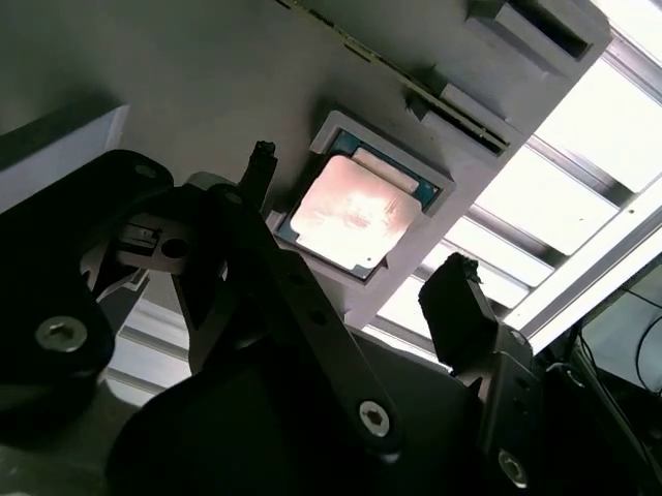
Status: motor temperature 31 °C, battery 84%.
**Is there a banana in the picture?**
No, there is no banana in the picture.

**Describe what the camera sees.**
Black gripper fingers with silver screws reach over a grey fixture. A square chip with a shiny metal top sits in a raised holder on the fixture. Bright white panels separated by grey bars run along the right side.

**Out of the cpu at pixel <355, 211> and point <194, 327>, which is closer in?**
Point <194, 327>.

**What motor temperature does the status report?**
31 °C

